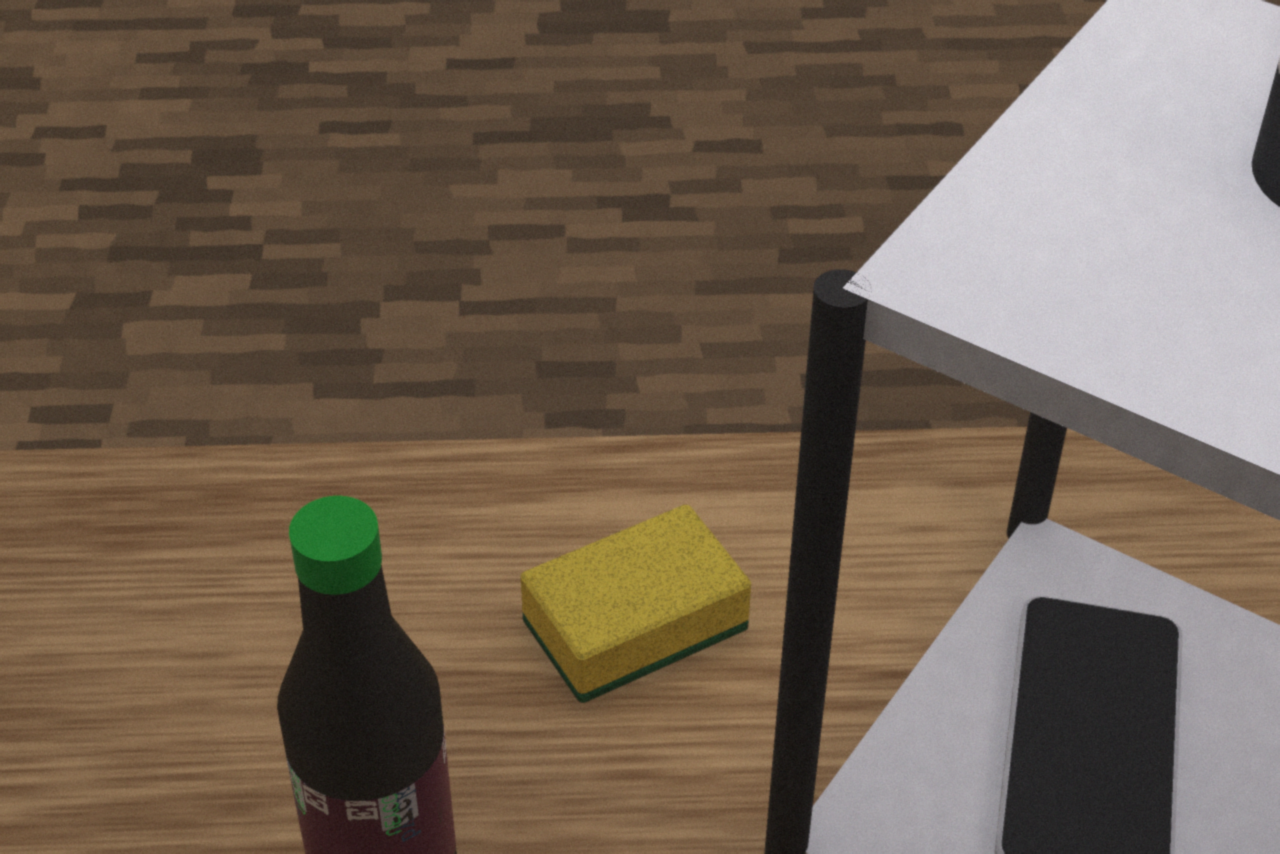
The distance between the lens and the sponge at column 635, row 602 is 92.0 cm.
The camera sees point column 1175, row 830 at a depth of 85.6 cm.
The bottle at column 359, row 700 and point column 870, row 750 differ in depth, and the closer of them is the bottle at column 359, row 700.
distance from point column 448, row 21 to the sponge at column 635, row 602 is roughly 215.8 cm
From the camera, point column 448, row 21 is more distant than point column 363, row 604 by 225.8 cm.
